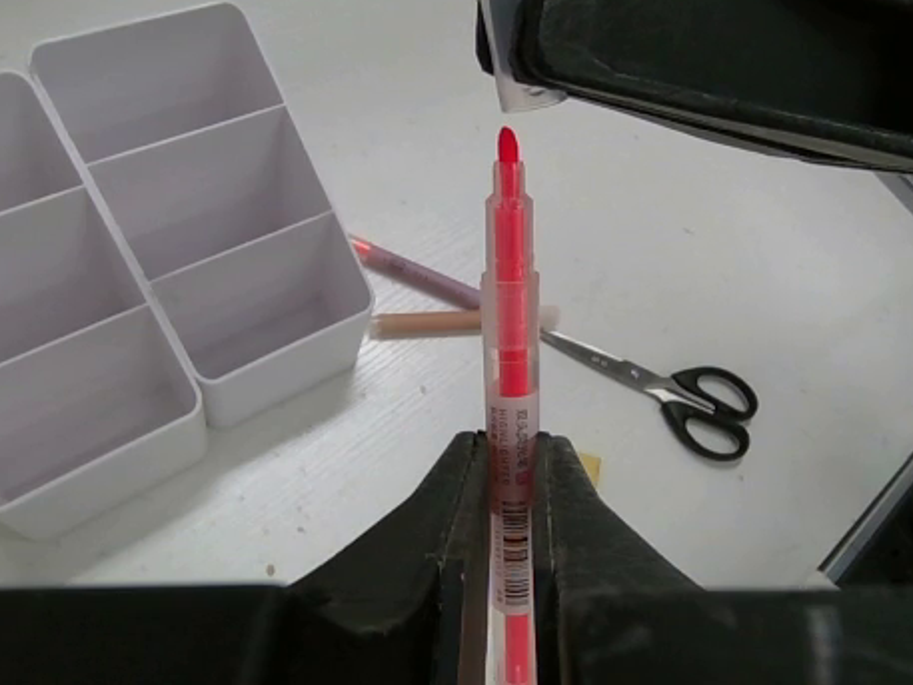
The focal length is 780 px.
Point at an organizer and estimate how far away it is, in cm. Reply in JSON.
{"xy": [132, 272], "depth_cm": 33.3}
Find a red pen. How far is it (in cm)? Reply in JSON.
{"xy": [510, 284], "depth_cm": 13.0}
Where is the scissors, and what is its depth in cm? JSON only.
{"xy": [688, 404], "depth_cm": 50.5}
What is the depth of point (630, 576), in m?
0.080
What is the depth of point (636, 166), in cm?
58.1
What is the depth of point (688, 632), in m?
0.033
